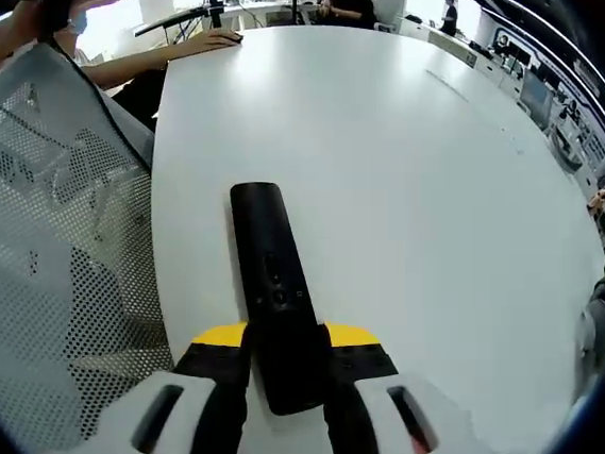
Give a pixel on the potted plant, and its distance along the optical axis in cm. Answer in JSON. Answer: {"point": null, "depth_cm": null}
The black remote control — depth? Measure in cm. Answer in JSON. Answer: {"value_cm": 11.9}
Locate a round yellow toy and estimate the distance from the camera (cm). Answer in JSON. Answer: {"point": null, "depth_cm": null}
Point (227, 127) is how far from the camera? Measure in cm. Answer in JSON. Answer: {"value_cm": 21.3}
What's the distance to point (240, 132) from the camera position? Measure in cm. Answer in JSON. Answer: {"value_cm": 20.8}
